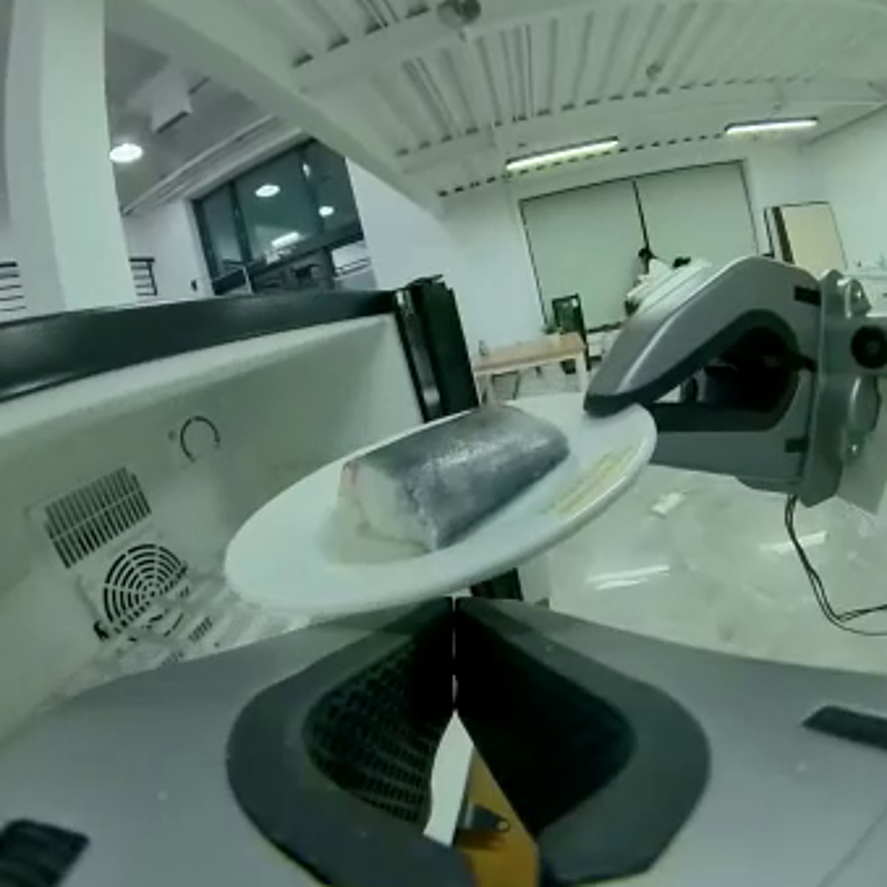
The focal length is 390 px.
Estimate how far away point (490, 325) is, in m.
5.655
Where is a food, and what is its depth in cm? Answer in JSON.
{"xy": [453, 477], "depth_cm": 11.3}
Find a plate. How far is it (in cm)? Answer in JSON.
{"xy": [320, 548], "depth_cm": 12.2}
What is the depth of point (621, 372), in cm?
14.5
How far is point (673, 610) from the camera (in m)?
1.300
